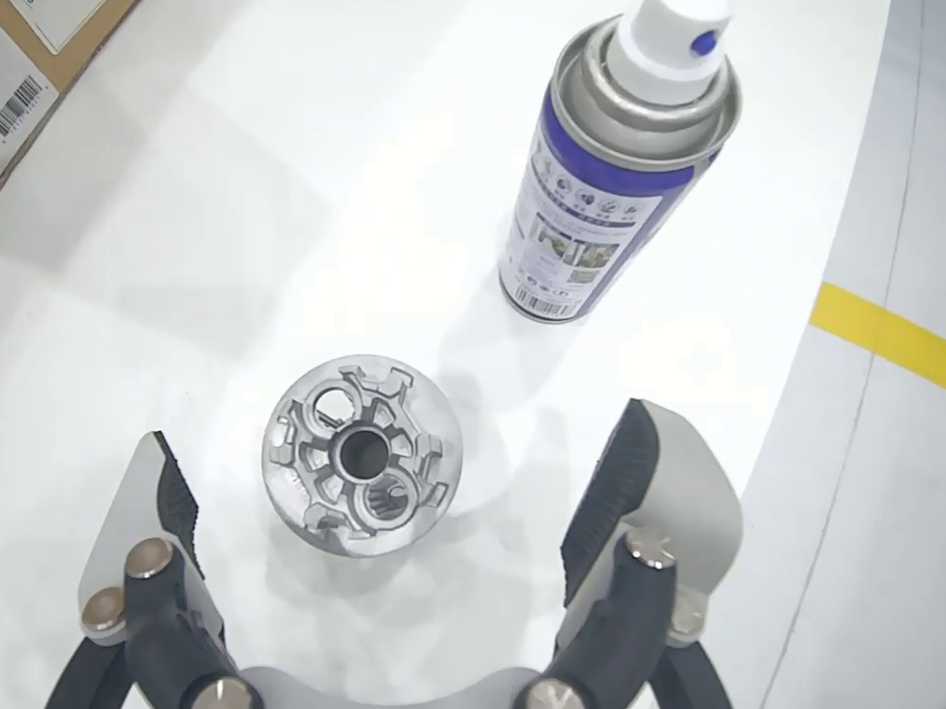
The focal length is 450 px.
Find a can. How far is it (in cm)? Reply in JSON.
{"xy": [612, 159], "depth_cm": 9.9}
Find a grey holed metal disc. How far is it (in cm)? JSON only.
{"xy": [363, 439], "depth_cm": 11.7}
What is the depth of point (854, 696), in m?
0.67
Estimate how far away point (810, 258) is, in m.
0.18
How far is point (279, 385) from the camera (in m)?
0.19
